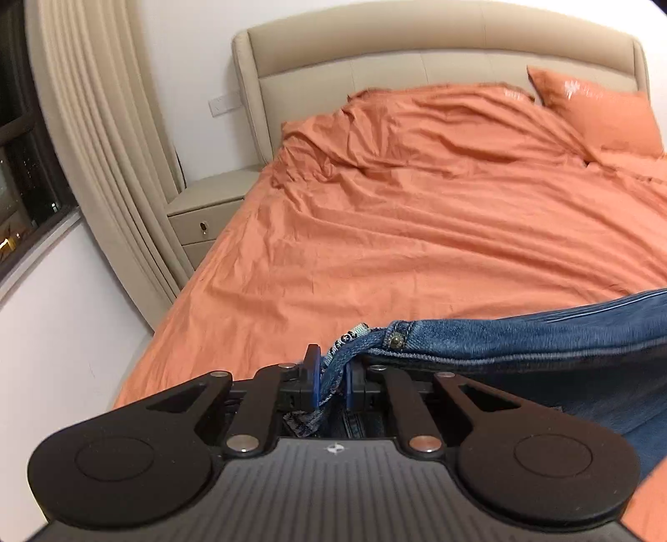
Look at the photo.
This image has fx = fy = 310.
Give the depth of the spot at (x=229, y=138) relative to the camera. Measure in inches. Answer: roughly 51.1 inches
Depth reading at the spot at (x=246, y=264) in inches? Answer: roughly 21.7 inches
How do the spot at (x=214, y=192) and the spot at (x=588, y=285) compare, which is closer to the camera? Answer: the spot at (x=588, y=285)
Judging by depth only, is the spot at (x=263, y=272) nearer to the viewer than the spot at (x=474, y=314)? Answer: no
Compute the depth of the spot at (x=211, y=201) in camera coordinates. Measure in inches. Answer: roughly 45.0 inches
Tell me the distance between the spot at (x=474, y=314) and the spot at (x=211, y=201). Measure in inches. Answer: roughly 43.0 inches
